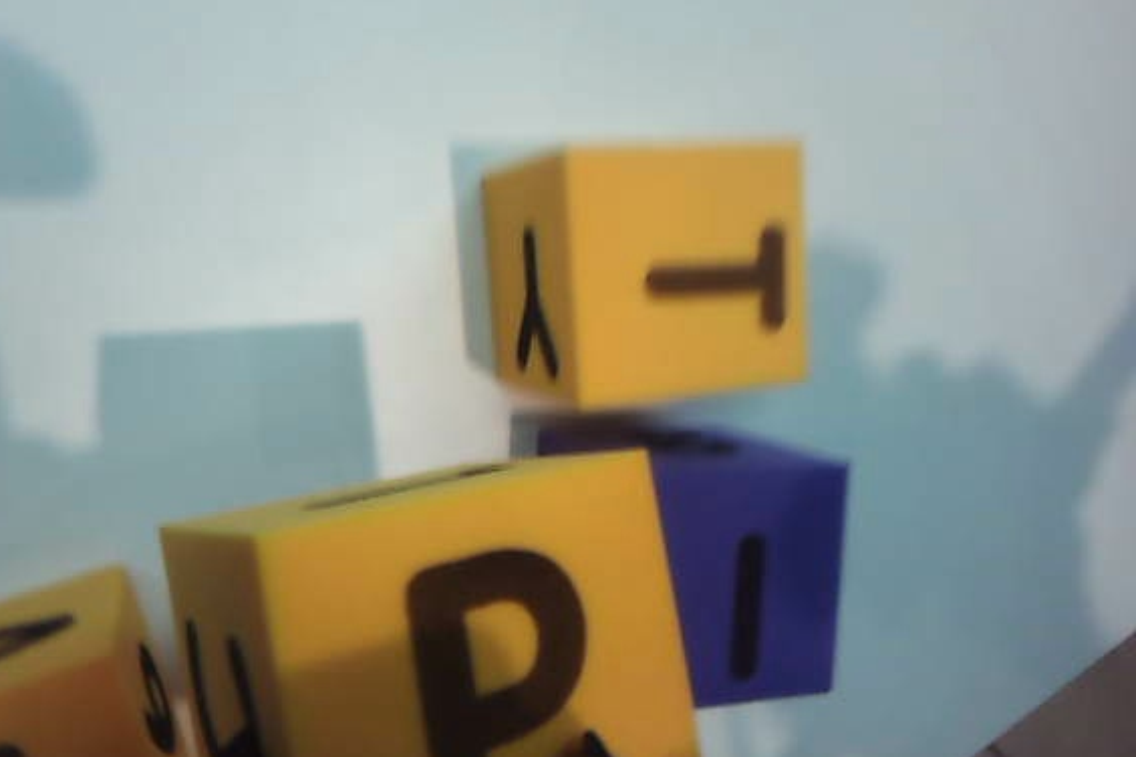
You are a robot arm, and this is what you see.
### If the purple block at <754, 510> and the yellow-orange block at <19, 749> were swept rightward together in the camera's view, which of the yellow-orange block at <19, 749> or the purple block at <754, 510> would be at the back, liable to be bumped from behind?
the yellow-orange block

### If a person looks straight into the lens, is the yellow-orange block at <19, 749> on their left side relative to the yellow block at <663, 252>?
no

